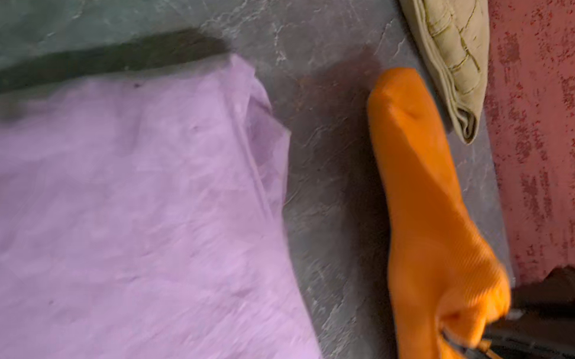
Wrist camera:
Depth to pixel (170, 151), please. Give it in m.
around 0.197 meters
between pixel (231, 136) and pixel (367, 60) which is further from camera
pixel (367, 60)
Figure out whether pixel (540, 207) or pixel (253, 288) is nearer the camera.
pixel (253, 288)
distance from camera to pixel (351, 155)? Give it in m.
around 0.318 meters
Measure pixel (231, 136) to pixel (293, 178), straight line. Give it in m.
around 0.070 meters
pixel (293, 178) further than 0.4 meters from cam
no
